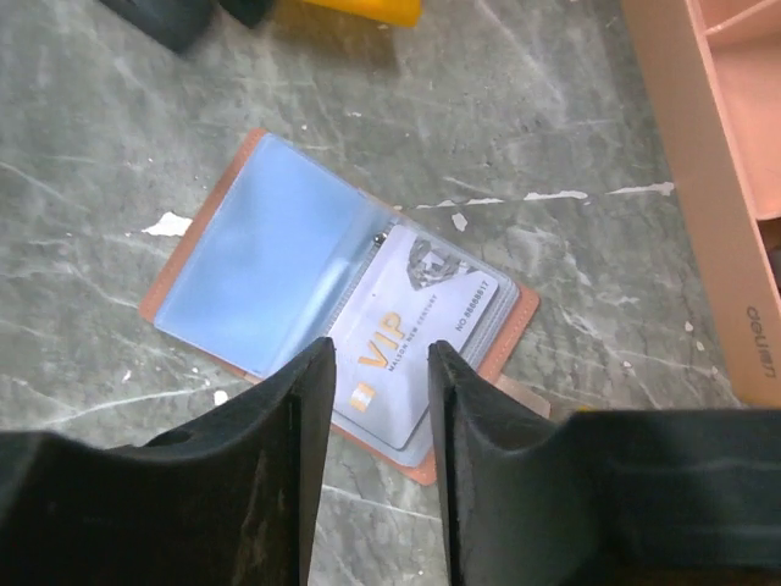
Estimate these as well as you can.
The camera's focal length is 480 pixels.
Q1. is the robot's hand on the left or right of the white credit card in this shot?
A1. left

Q2. For a robot that picked up the card holder at column 275, row 267, which way would it carry it to reach the white credit card, left or right in the frame?
A2. right

